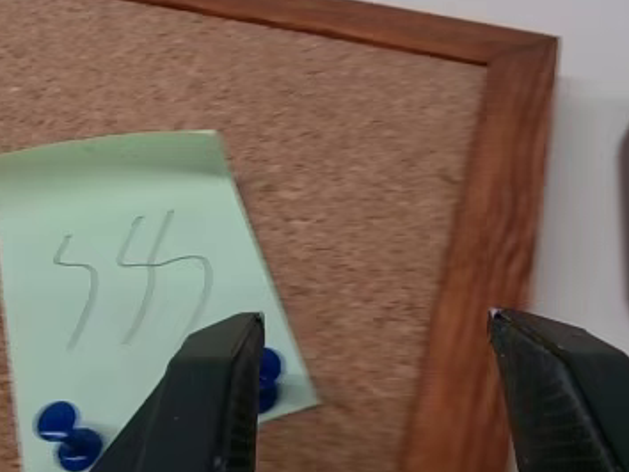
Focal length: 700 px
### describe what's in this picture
A pale green note with handwriting on it is pinned to a wood-framed cork board, with two dark gripper fingers in the foreground.

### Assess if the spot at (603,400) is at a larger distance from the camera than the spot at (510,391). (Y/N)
N.

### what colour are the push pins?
The push pins are dark blue.

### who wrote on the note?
Can't tell from the photo.

